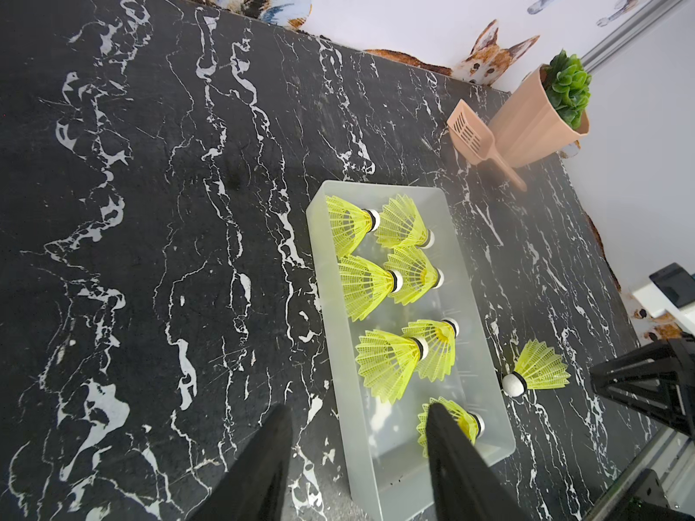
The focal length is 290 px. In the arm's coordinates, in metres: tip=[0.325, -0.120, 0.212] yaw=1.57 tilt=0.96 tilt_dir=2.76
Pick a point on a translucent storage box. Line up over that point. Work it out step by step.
Translucent storage box: pixel (389, 476)
Where the gripper would land: (255, 397)
Gap right in the image ~ 0.136 m
Gap up in the image ~ -0.070 m
Image right, in the arm's axes = (cos(yaw), sin(yaw)) = (cos(1.57), sin(1.57)) = (0.001, 1.000)
Image up, in the arm's axes = (-sin(yaw), cos(yaw)) = (-1.000, 0.001)
Move = gap right * image right + gap up * image up = 0.136 * (0.001, 1.000) + (-0.070) * (-1.000, 0.001) = (0.070, 0.136) m
Target = tip + move = (0.325, -0.120) + (0.070, 0.136) = (0.395, 0.016) m
Distance to move = sqrt(0.070**2 + 0.136**2) = 0.153 m
Lined up before the move (within 0.02 m)? 0.153 >= 0.02, so no
